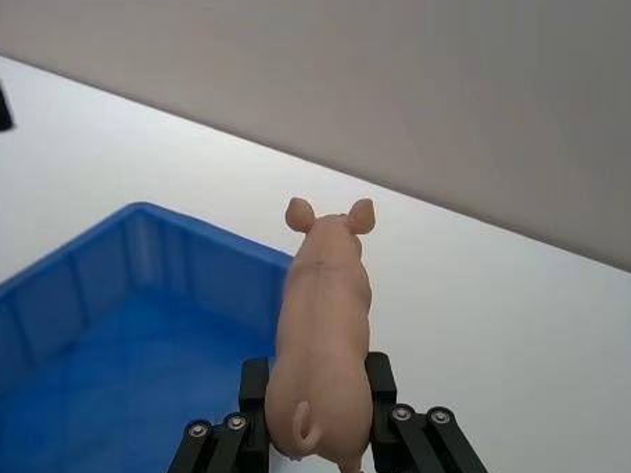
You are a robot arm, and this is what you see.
Q1. If I drew a straight line from the point at (232, 104) to the point at (545, 214), how long would it be, in cm? A rough figure will do. Just the number.
A1. 36

Q2. Which one's further back, the point at (545, 214) or the point at (46, 15)?
A2. point at (46, 15)

Q3. Is the point at (301, 107) less than 100 cm from the camera?
A3. yes

Q4. What's the camera depth reading for the point at (135, 318), in cm? A rough figure will do. Just the number.
A4. 40

Q5. Work out which of the point at (110, 371) and the point at (474, 272) is closer to the camera.
A5. point at (110, 371)

Q6. Estimate the distance between the camera and the point at (232, 104). Give it in cm. A rough figure will do. Just the number.
A6. 64

